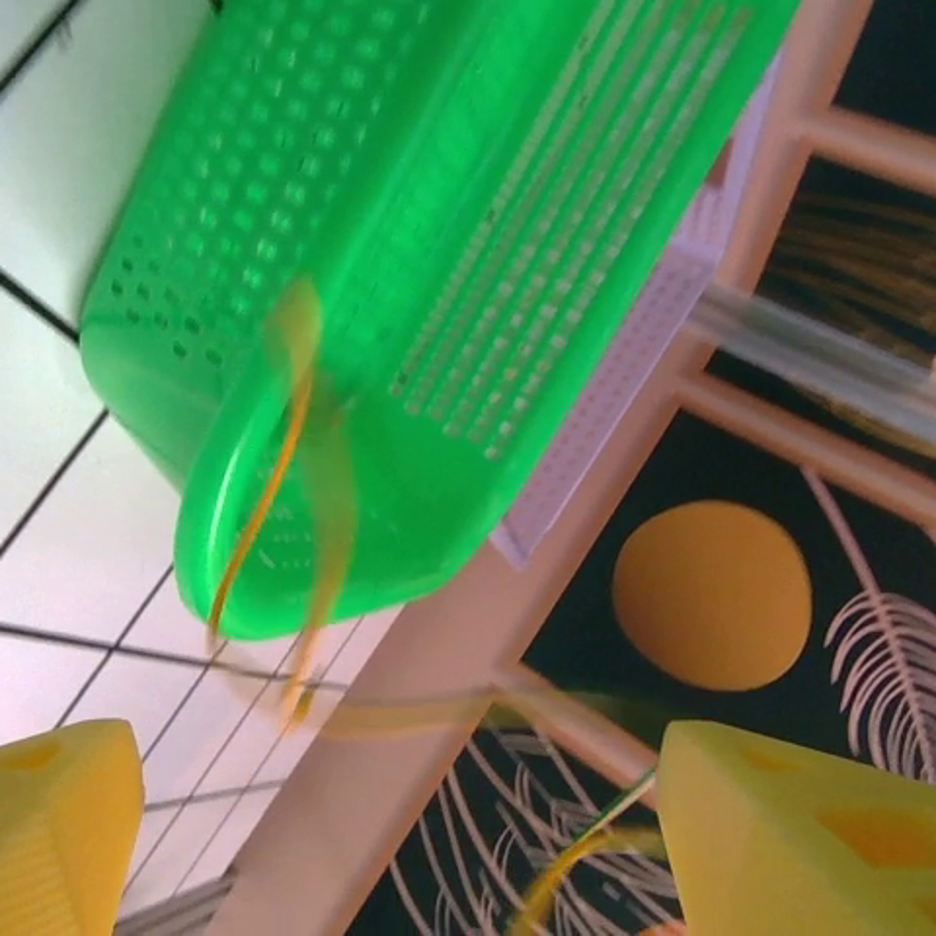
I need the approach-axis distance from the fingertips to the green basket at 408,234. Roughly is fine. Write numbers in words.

thirty-one centimetres

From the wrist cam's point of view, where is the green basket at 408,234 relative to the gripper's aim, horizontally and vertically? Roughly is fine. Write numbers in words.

one centimetre to the right; one centimetre up

